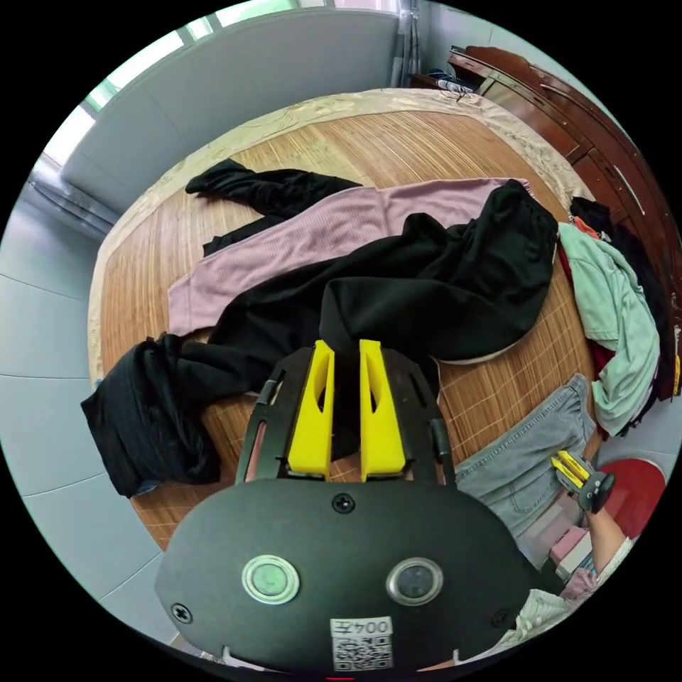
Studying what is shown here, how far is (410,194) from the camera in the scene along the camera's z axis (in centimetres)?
36.3

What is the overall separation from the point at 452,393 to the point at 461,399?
2.5 centimetres

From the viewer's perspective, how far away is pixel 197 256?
0.386 meters

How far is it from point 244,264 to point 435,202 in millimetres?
444

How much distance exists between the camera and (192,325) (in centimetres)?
36.2

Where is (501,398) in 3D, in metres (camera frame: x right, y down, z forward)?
(0.333, 0.109, 0.342)

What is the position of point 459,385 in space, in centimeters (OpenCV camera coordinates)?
(21.9, 7.2, 34.3)

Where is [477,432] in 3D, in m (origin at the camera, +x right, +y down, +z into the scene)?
(0.271, 0.175, 0.336)

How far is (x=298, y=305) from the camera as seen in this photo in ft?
1.121

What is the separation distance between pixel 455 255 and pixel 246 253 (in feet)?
1.338

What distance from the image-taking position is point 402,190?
360mm

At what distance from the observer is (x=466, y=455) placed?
334mm

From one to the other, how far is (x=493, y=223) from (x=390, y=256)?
27.2 cm

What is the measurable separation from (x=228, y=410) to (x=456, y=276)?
1.665 feet

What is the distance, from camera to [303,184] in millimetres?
367

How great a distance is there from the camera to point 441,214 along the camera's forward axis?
14.08 inches

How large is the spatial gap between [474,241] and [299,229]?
1.144 feet

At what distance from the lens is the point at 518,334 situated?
1.023 ft
